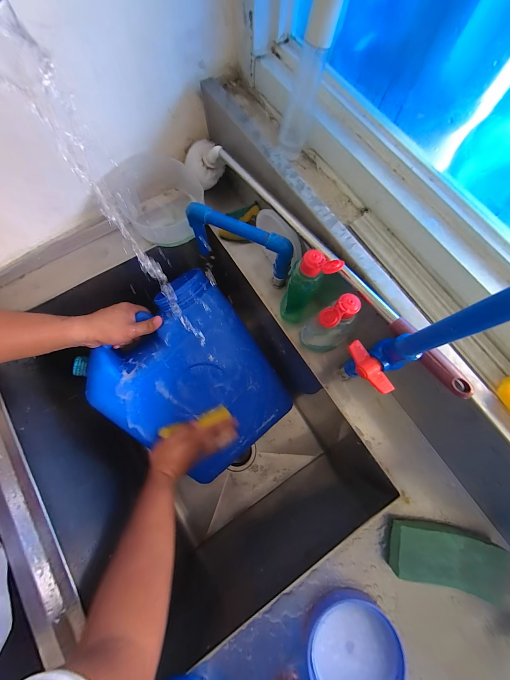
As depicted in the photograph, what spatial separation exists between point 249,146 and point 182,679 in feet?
2.418

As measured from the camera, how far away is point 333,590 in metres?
0.337

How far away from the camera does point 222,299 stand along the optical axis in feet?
1.645

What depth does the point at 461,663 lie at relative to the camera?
32.5 cm

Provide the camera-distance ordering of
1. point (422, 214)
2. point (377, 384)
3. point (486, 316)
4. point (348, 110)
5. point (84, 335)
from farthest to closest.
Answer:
point (84, 335) → point (348, 110) → point (422, 214) → point (377, 384) → point (486, 316)

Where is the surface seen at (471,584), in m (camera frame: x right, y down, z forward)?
(0.286, 0.323, 0.322)

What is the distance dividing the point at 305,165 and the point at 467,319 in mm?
345

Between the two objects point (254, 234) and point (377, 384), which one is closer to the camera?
point (377, 384)

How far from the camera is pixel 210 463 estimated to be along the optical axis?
58.3 cm

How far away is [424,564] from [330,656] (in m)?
0.170

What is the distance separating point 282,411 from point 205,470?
23.7 cm

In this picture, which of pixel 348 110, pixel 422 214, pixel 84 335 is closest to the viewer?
pixel 422 214

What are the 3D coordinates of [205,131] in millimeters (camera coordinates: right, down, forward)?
(-100, -421, 493)

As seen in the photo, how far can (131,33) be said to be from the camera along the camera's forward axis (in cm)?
32.0

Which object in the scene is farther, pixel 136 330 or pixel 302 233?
pixel 136 330

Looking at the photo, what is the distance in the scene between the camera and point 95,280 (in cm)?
47.0

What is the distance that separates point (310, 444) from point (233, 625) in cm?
45.6

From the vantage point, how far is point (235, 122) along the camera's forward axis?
36.6 centimetres

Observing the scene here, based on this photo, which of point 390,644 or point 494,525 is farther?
point 494,525

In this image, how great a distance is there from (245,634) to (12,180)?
2.450 ft

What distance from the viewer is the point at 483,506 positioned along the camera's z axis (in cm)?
36.2

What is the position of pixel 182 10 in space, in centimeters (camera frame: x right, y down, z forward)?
(-9.7, -43.9, 32.5)

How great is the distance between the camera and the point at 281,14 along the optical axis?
35.2 centimetres
